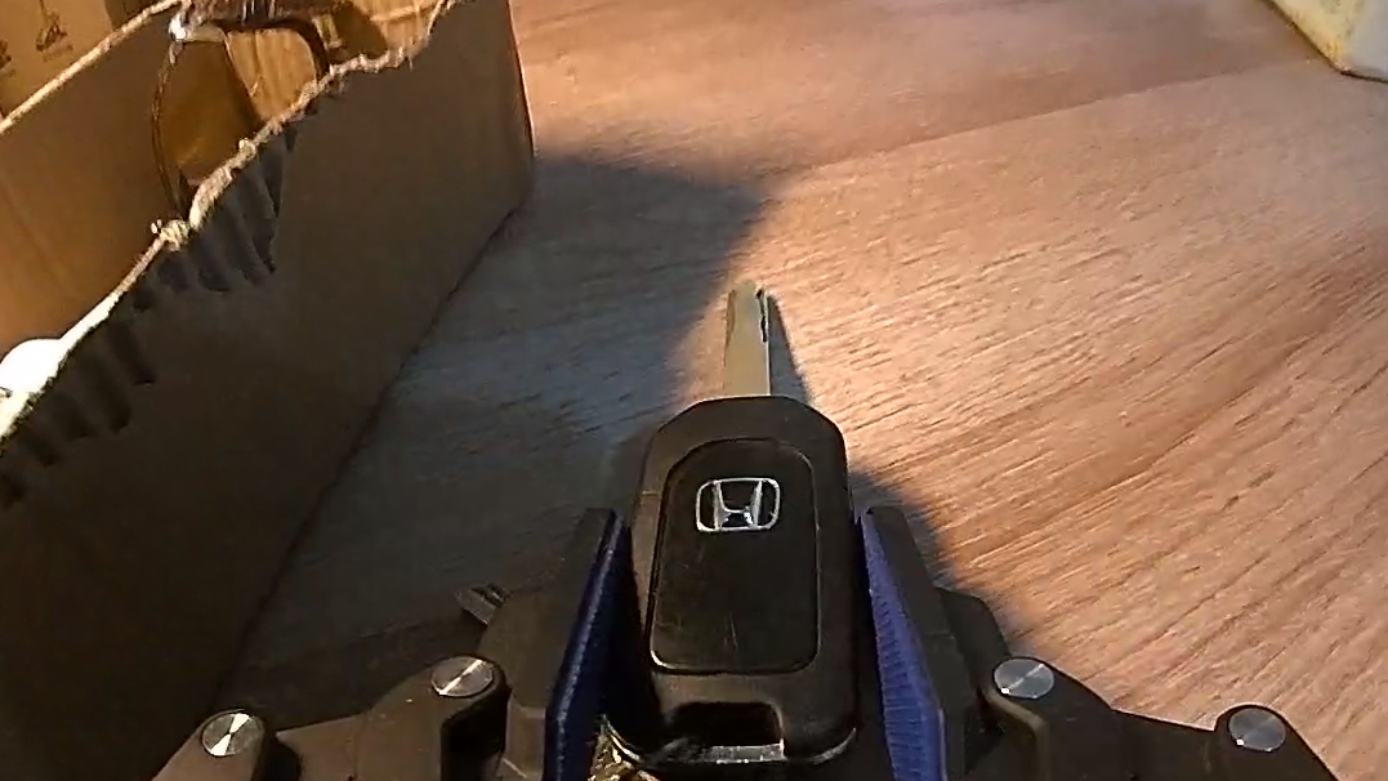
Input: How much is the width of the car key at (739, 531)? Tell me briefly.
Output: I'd put it at 3.2 centimetres.
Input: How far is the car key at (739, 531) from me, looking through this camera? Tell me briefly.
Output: Roughly 11.3 centimetres from the viewpoint.
